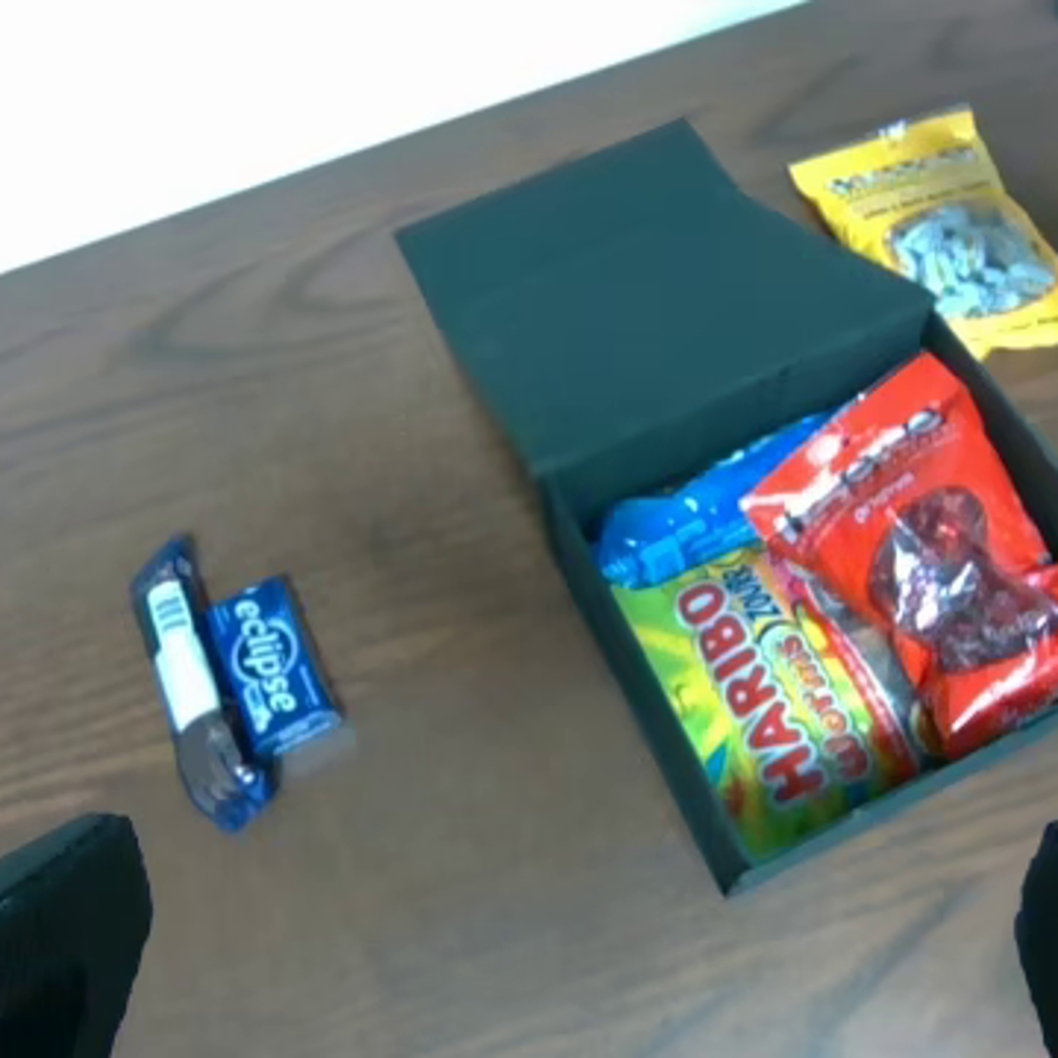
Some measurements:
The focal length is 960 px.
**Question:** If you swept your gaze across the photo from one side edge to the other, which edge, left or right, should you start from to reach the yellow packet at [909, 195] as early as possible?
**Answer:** Right.

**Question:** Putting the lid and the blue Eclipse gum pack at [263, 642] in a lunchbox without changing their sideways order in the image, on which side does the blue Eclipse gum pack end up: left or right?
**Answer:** Left.

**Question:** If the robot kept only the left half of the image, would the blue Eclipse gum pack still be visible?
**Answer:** Yes.

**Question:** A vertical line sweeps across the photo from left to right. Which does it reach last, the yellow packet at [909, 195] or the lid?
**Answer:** The yellow packet.

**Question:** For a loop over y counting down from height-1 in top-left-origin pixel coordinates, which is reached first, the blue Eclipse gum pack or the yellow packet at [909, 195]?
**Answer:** The blue Eclipse gum pack.

